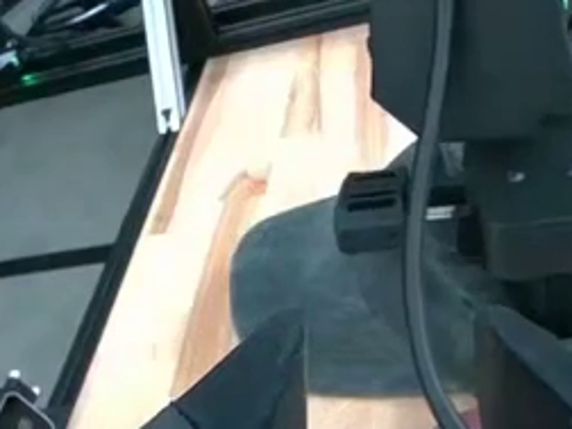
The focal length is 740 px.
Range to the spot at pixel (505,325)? 9.6 cm.
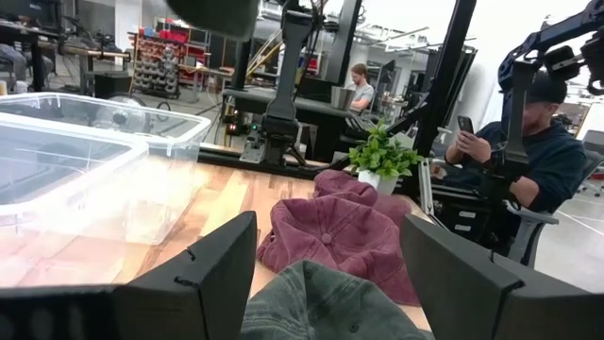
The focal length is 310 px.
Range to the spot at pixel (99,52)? 346.9 cm.
